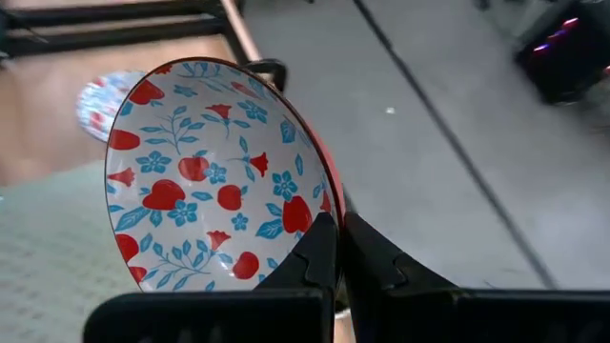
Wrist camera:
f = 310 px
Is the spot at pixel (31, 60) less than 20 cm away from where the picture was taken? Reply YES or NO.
NO
